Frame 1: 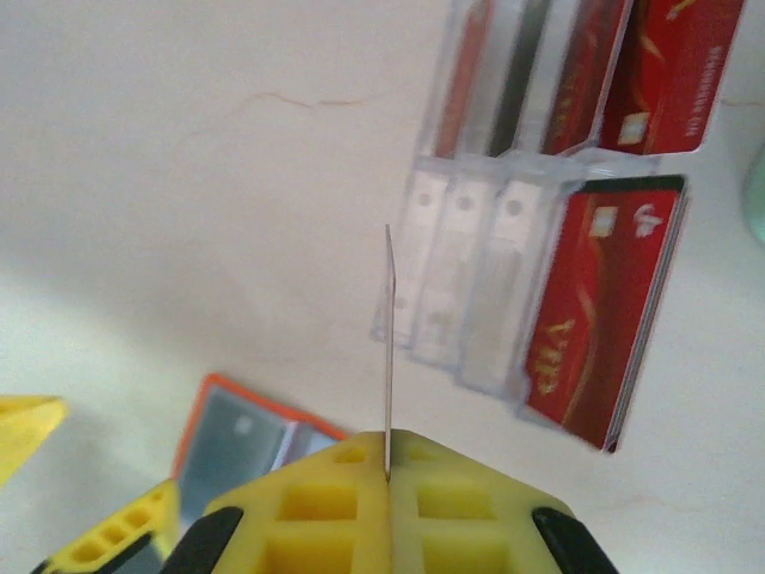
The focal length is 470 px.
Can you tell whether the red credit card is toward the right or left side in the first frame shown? right
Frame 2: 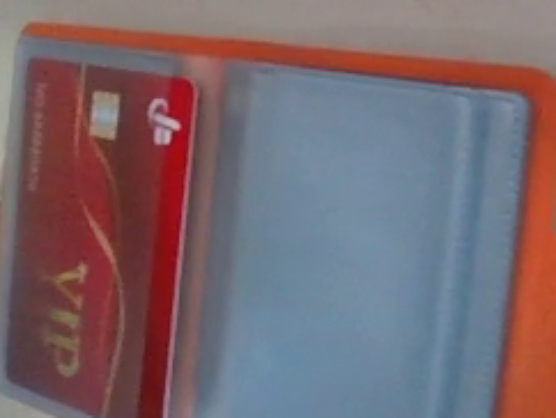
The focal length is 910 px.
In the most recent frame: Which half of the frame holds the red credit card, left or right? left
